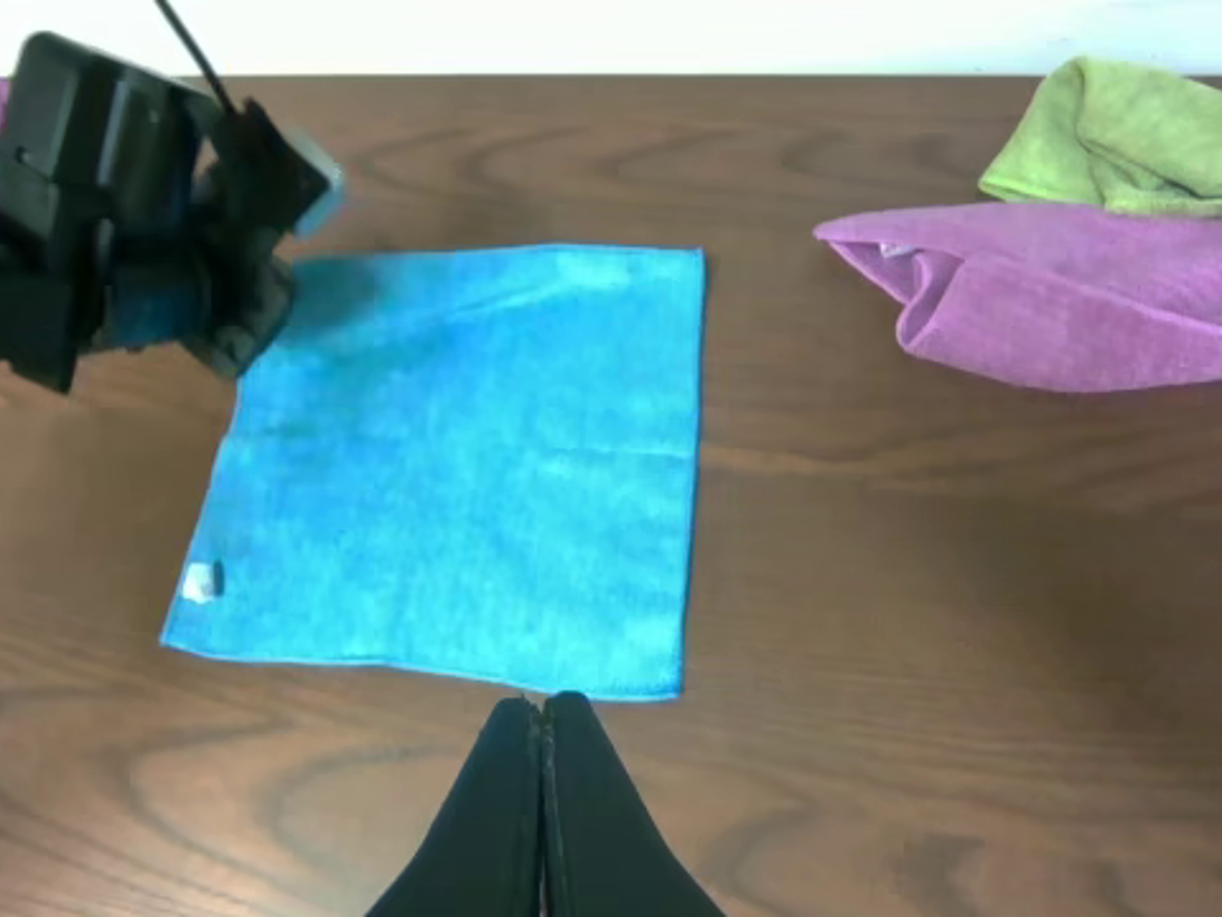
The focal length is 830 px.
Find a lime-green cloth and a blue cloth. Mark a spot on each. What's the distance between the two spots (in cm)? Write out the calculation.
Lime-green cloth: pixel (1139, 141), depth ~ 50.1 cm
Blue cloth: pixel (444, 526), depth ~ 49.7 cm
Offset across the image ~ 48.5 cm
Depth offset = 50.1 - 49.7 = 0.4 cm
Total distance = sqrt(offset across the image**2 + depth offset**2) = sqrt(48.5**2 + 0.4**2) = 48.5 cm
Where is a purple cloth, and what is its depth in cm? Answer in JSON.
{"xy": [1065, 296], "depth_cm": 46.4}
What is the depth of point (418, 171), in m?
0.640
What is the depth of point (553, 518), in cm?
49.0
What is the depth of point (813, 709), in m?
0.423
